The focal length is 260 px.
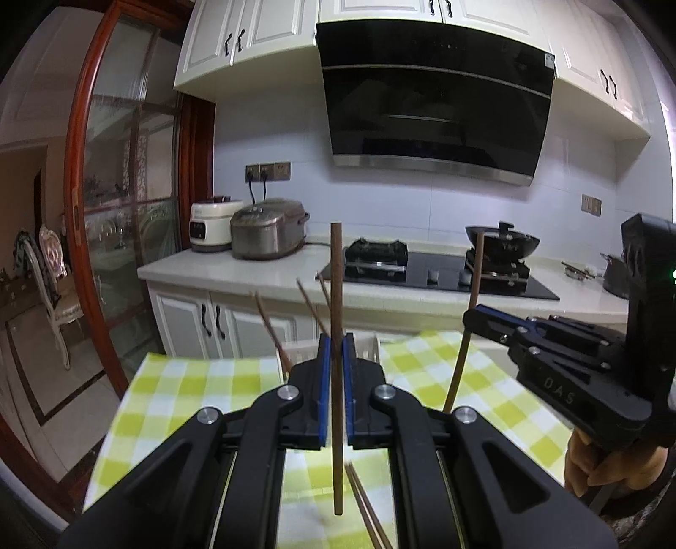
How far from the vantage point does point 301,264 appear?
904mm

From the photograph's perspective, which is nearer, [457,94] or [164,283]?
[457,94]

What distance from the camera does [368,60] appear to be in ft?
2.245

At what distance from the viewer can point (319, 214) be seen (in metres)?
1.240

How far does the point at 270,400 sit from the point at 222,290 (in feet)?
2.527

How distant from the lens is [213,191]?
1.320 metres

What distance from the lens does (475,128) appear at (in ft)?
2.584

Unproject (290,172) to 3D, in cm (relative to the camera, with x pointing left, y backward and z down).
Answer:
(23.3, -120.3, -52.2)

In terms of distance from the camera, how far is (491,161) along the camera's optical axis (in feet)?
2.862

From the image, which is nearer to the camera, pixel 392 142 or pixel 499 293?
pixel 499 293

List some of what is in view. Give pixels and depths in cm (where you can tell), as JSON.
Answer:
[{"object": "brown chopstick", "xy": [337, 304], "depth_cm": 12.1}, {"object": "hob", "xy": [435, 270]}, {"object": "wok", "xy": [502, 243], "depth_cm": 72.5}, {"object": "yellow-green checked cloth", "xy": [190, 392], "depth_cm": 41.3}, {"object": "kitchen counter", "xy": [262, 270], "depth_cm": 84.2}]

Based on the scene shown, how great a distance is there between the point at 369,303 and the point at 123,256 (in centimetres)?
111.3

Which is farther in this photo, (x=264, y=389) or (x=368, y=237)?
(x=368, y=237)

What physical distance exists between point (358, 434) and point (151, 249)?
143.3 centimetres

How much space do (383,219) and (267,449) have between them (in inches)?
46.96

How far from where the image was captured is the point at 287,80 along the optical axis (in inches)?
37.83

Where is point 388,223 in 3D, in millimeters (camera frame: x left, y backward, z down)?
(-238, -1182, -254)

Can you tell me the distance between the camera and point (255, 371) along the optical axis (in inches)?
19.68
